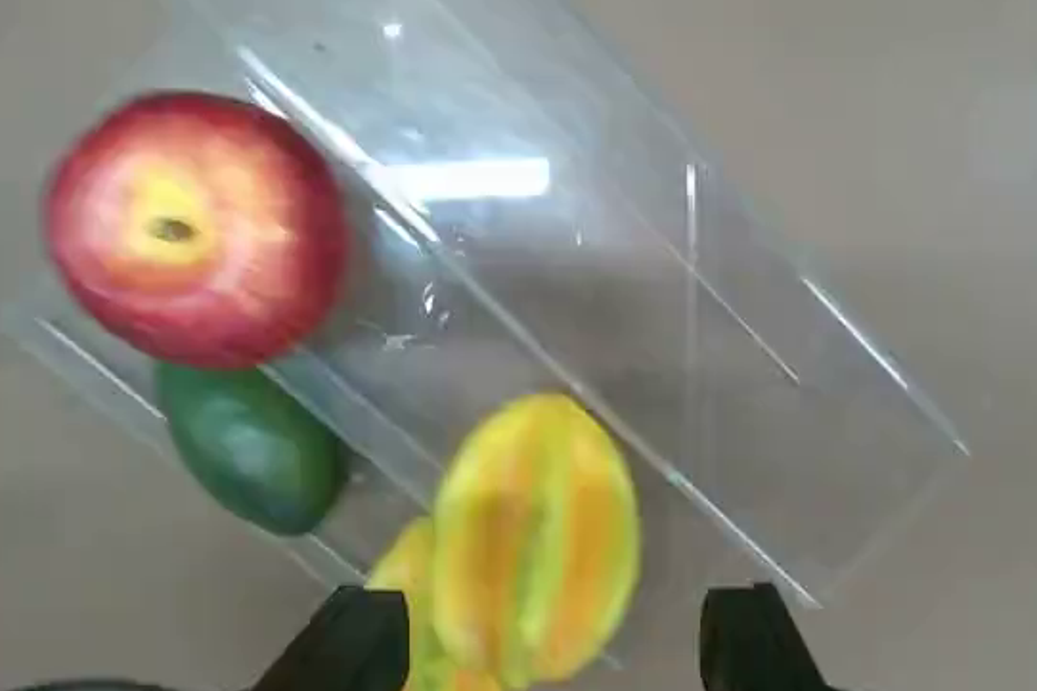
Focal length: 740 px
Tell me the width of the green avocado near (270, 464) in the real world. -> 4.7 centimetres.
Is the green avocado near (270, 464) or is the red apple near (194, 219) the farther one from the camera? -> The green avocado.
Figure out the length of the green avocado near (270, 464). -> 8.7 centimetres.
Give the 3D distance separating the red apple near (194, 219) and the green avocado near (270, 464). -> 12.0 centimetres.
